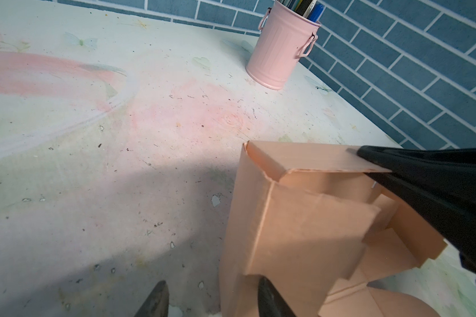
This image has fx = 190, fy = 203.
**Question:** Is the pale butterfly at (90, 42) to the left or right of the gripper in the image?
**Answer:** left

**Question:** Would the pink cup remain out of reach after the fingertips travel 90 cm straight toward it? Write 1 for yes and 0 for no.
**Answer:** 0

